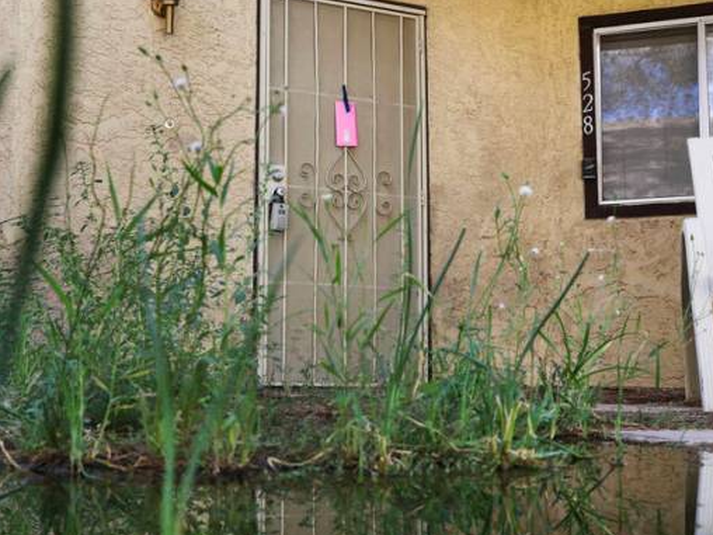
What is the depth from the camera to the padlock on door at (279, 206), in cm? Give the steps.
Edges: (278, 186), (278, 233)
Actual span across the view ~ 22.6 cm
Span in the image = 233 - 186 = 47 px
Focal length ~ 1060 px
Depth = focal length * actual span / span in the image = 1060 * 22.6 / 47 = 509.7 cm
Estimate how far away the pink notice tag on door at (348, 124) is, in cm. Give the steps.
Edges: (344, 101), (344, 148)
Actual span across the view ~ 24.2 cm
Span in the image = 148 - 101 = 47 px
Depth = focal length * actual span / span in the image = 1060 * 24.2 / 47 = 545.8 cm
